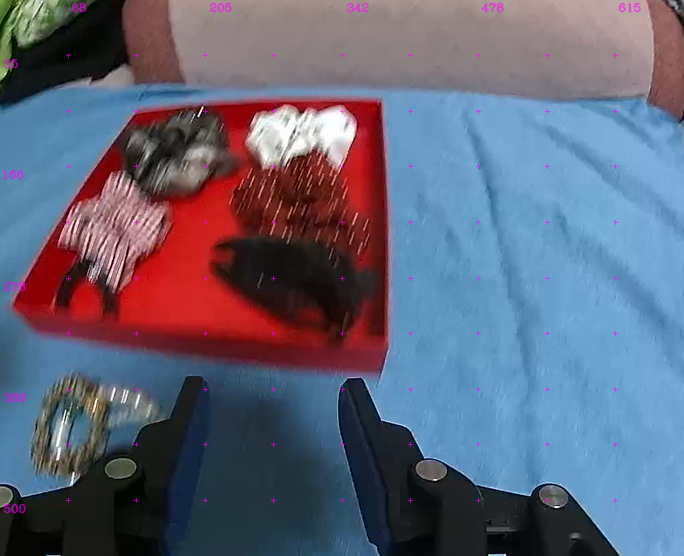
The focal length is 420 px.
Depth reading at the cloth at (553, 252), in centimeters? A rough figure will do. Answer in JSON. {"value_cm": 28}
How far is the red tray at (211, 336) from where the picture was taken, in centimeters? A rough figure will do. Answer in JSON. {"value_cm": 21}
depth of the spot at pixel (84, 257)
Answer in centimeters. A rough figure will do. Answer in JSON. {"value_cm": 25}
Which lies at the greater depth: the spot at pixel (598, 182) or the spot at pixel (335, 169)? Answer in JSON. {"value": "spot at pixel (598, 182)"}
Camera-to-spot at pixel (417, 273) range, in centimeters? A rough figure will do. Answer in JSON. {"value_cm": 27}
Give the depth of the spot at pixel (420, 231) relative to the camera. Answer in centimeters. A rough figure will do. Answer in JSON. {"value_cm": 29}
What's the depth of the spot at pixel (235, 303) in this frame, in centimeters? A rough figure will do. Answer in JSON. {"value_cm": 25}
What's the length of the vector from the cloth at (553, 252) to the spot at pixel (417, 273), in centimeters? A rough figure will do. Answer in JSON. {"value_cm": 11}
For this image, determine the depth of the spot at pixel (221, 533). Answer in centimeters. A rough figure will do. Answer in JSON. {"value_cm": 17}
